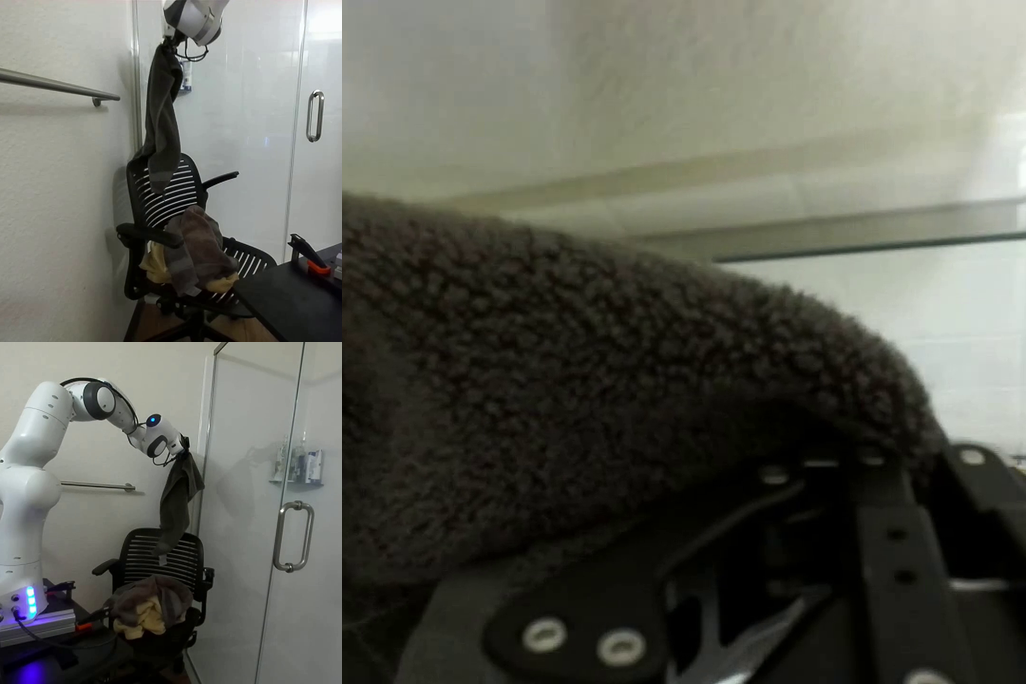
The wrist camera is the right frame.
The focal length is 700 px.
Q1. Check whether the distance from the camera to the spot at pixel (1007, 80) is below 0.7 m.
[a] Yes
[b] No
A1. [a] Yes

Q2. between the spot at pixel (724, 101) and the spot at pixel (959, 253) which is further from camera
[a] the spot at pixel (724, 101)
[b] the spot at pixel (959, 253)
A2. [b] the spot at pixel (959, 253)

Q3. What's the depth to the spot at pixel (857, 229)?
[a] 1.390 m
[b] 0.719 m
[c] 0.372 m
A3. [c] 0.372 m

